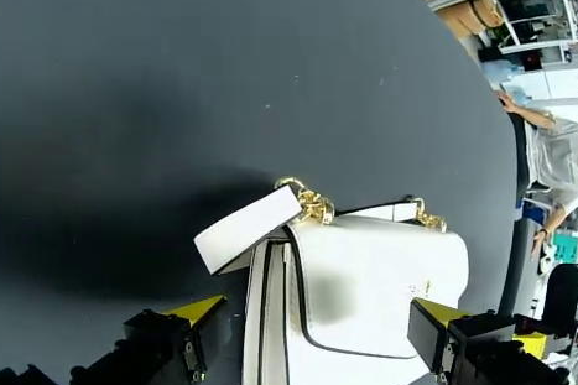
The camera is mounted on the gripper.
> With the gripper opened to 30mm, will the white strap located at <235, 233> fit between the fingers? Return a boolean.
true
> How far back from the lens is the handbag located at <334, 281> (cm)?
12.3cm
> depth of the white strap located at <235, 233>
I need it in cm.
10.7cm
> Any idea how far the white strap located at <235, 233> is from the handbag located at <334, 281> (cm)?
5.2cm
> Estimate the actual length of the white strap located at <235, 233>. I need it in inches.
2.0in
